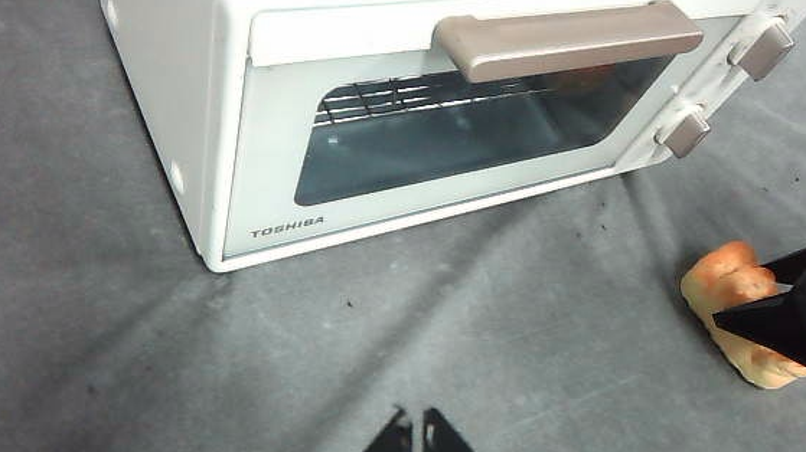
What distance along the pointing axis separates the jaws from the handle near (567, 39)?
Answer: 17.1 cm.
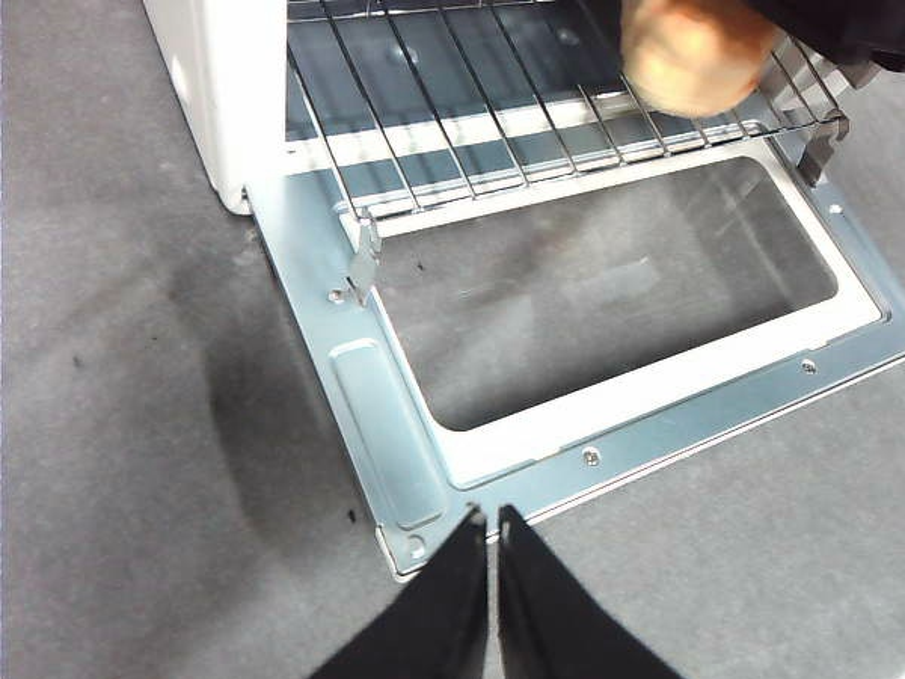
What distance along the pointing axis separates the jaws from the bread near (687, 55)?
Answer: 20.8 cm.
